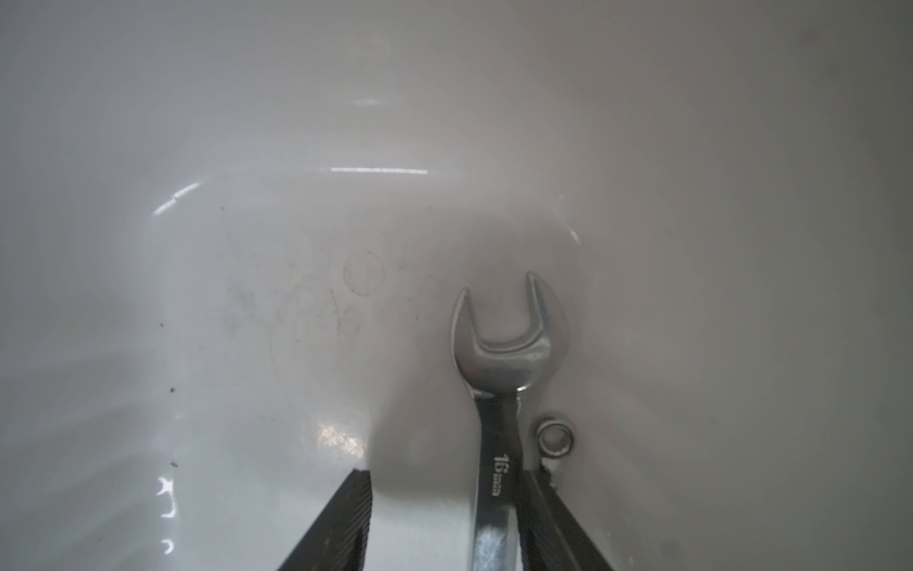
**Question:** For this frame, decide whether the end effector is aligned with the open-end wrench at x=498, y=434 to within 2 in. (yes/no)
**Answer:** Yes.

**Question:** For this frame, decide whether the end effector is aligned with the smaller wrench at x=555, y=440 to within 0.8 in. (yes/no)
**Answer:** No.

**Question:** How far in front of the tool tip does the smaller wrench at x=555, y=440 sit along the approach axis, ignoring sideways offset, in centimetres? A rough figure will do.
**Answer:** 1 cm.

